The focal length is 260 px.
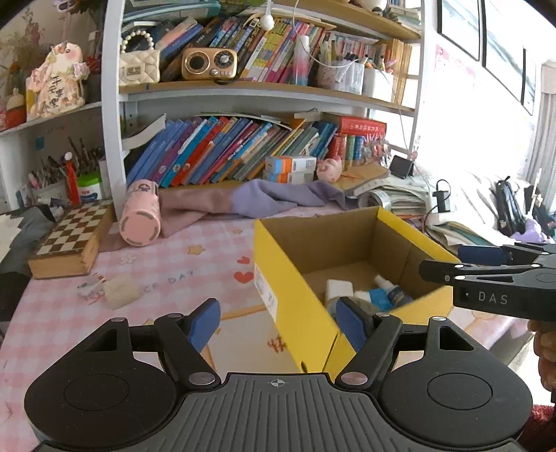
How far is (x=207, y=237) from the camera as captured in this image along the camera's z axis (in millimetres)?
542

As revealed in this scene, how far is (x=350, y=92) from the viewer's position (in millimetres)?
630

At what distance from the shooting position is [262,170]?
0.751 meters

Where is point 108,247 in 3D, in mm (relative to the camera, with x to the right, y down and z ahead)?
(-364, 12, 466)

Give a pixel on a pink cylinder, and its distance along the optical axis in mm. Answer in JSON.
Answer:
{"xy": [141, 217], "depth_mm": 452}

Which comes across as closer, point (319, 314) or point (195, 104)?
point (319, 314)

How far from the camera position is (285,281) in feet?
0.964

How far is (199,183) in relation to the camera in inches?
27.79

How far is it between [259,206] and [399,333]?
1.864ft

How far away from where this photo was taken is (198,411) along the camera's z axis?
4.7cm

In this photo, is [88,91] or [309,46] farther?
[309,46]

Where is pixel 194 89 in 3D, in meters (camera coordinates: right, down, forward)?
(-0.210, -0.372, 0.536)

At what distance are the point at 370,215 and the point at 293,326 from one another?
261mm

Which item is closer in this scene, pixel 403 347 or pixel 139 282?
pixel 403 347

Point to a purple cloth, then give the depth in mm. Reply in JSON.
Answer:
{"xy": [278, 198], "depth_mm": 693}

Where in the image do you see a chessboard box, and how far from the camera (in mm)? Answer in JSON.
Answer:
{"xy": [73, 240], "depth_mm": 398}

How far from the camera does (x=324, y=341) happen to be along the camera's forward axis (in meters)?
0.221

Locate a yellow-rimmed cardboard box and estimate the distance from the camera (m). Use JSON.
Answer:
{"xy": [278, 264], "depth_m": 0.311}

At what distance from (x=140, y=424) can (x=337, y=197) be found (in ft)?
2.437

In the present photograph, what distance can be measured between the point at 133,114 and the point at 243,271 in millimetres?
666

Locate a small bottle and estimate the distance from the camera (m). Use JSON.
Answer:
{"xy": [389, 290], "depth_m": 0.384}

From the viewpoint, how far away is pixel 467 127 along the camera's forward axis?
1.262 meters
